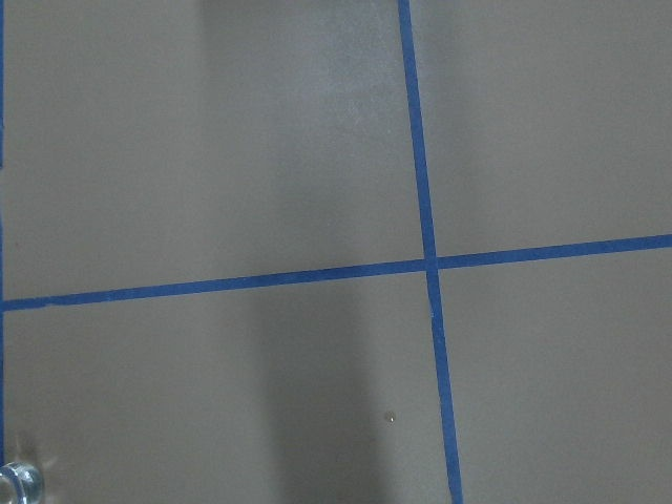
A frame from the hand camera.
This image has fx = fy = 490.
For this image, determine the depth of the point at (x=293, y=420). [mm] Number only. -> 407
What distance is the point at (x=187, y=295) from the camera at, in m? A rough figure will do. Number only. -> 0.43
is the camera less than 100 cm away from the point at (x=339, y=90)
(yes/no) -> yes
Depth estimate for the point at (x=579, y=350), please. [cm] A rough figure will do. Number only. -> 38
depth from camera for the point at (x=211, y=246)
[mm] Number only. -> 431
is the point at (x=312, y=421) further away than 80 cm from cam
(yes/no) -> no
